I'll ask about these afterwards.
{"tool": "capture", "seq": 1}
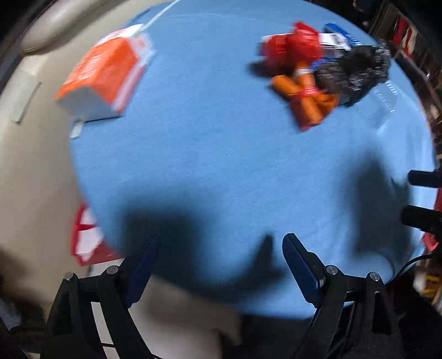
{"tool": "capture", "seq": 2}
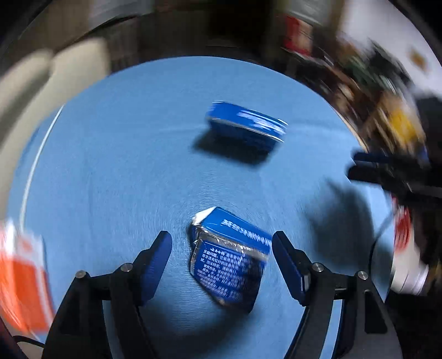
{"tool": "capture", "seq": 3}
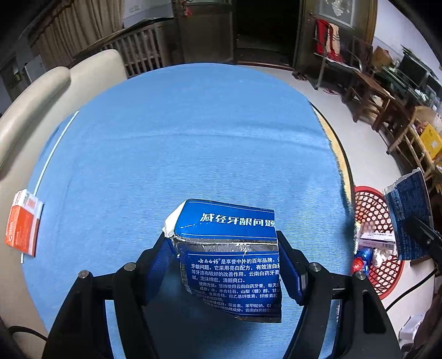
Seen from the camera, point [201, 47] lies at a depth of one hundred thirty-six centimetres.
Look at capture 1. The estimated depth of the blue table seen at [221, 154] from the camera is fifteen centimetres.
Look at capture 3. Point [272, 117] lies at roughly twenty-nine centimetres from the camera.
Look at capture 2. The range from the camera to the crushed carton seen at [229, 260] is eleven centimetres.
